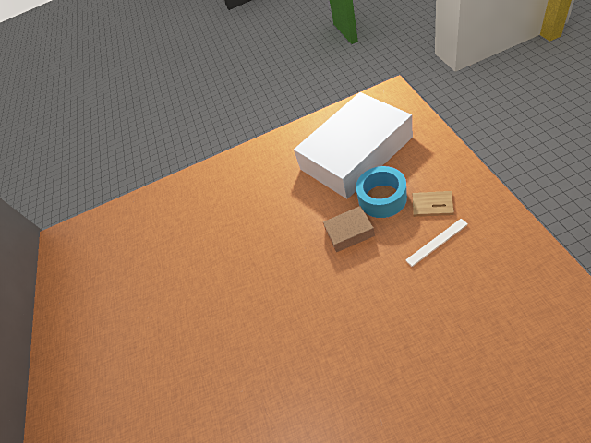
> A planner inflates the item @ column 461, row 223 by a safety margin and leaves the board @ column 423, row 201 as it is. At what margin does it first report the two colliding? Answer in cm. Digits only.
1.8
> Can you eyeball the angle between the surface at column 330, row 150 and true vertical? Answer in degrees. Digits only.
90
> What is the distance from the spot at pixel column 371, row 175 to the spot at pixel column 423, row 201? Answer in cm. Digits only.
12.4
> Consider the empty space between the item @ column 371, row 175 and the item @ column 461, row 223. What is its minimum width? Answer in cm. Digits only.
10.0
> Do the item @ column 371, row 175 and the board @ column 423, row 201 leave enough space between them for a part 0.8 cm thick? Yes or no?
yes
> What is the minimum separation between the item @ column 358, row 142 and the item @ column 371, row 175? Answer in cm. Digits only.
0.9
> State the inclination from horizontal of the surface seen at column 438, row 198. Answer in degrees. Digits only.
0
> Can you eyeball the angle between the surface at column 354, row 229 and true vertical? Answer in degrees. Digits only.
89
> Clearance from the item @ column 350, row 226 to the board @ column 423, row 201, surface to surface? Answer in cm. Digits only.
9.2
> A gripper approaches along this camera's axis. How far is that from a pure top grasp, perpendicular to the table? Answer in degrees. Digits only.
38
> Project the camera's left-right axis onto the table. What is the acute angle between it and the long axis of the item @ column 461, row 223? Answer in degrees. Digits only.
33
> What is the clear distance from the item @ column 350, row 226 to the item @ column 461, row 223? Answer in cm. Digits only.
8.7
